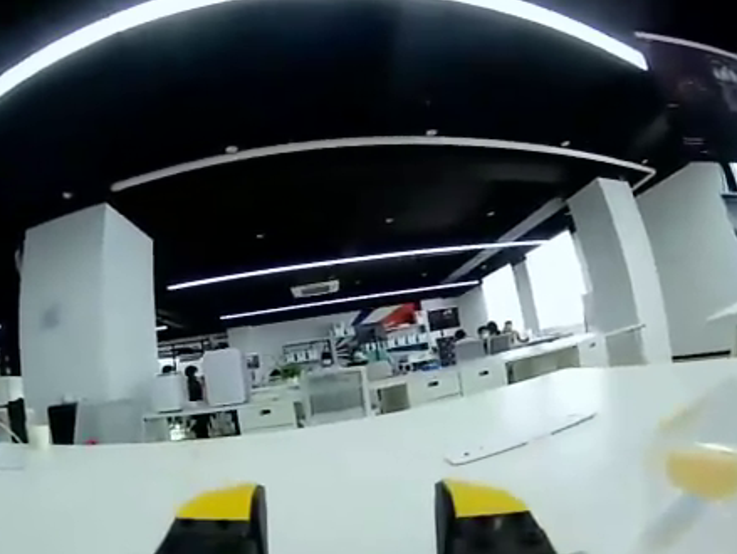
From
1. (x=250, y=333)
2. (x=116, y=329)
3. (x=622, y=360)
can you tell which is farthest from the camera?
(x=250, y=333)

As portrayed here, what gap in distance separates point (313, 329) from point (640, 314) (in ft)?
14.07

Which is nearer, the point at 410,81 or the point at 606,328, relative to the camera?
the point at 410,81

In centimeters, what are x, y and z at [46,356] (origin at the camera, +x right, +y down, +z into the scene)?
(-262.4, 55.3, 194.0)

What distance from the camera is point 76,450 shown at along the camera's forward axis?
0.73 meters

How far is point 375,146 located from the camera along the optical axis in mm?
2974

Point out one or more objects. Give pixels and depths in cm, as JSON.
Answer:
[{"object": "bench", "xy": [355, 475], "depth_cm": 46.9}]

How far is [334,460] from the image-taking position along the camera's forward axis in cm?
57.1

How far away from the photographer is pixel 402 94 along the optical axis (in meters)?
2.45

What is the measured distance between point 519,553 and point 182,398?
2732 millimetres

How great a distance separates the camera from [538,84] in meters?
2.39

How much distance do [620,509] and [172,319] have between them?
5460 mm

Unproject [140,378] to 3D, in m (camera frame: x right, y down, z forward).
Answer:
(-1.956, 0.823, 2.492)

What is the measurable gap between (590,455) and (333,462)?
0.42 meters

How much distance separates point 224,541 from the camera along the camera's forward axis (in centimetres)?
6.0

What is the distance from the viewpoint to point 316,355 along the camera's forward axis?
476.4cm

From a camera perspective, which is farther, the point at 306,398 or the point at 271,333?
the point at 271,333

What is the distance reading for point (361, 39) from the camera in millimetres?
1902
